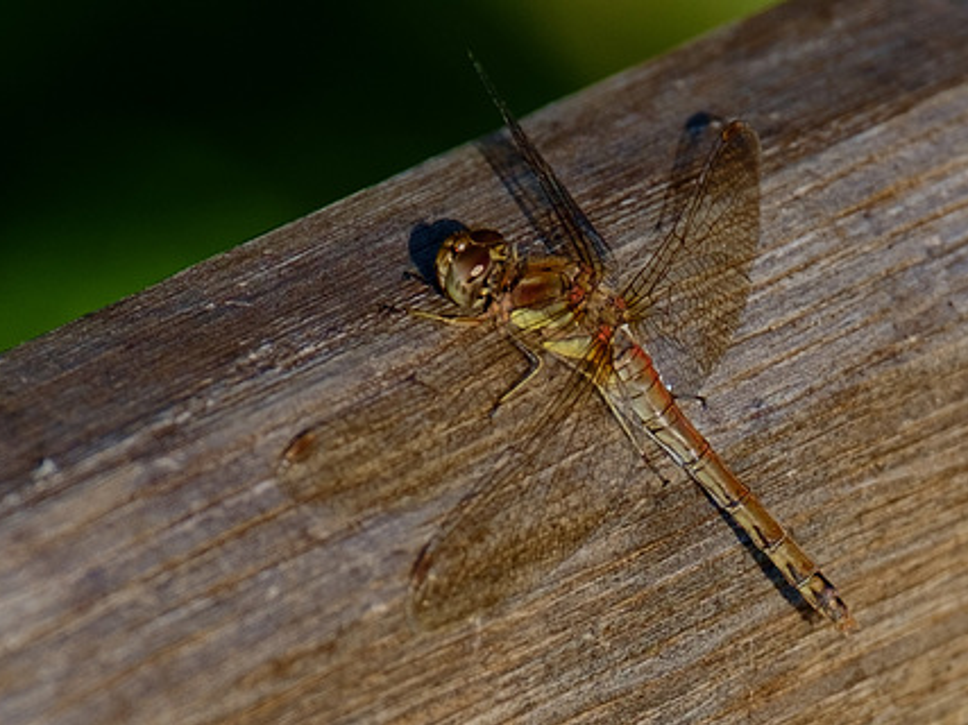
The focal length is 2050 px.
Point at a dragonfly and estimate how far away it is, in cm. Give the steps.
Position in the image: (586, 384)
Edge pixels: (413, 615), (758, 143)
Span in pixels = sqrt((758 - 413)**2 + (615 - 143)**2) = 585 px
Real span ~ 4.6 cm
Depth = focal length * real span / span in pixels = 2050 * 4.6 / 585 = 16.1 cm
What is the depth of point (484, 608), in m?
0.146
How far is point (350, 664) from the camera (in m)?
0.143
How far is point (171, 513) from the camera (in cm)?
14.2
